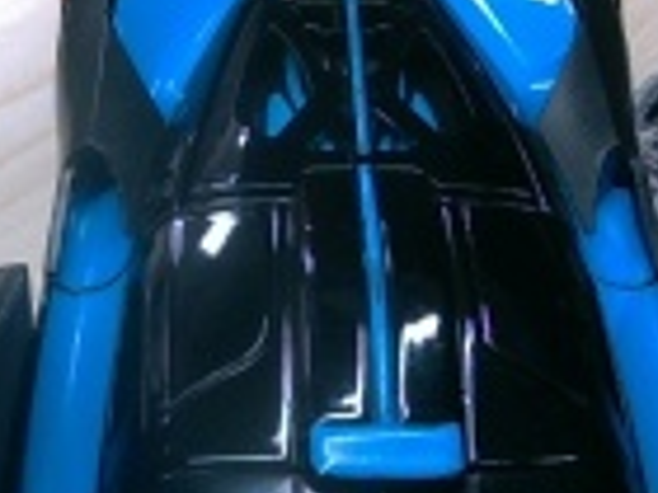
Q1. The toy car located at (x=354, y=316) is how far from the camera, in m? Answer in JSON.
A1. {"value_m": 0.09}

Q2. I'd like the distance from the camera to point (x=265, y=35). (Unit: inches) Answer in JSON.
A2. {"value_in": 4}

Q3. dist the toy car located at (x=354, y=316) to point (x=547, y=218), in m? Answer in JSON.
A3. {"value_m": 0.02}

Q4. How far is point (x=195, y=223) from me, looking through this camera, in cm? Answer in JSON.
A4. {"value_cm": 9}

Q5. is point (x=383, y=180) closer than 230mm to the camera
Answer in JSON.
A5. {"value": true}

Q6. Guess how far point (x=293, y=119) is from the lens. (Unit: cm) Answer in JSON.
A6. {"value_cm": 10}

